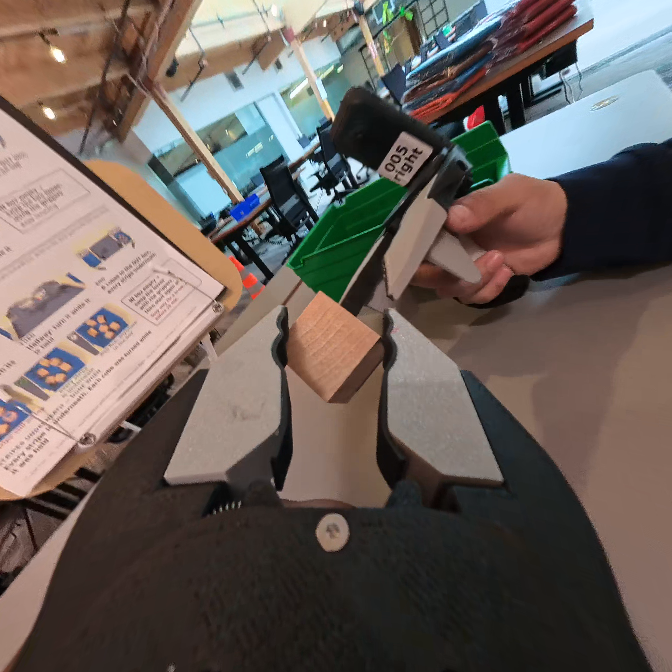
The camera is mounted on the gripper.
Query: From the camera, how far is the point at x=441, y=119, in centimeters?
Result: Approx. 150.7 cm.
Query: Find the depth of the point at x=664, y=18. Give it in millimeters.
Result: Approx. 2583 mm.
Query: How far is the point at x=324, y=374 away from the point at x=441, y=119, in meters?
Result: Approx. 1.901 m.
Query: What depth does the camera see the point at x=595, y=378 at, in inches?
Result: Approx. 7.7 in.
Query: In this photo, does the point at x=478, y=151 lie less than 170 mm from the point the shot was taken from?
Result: No.
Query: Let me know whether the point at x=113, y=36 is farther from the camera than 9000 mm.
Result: No.
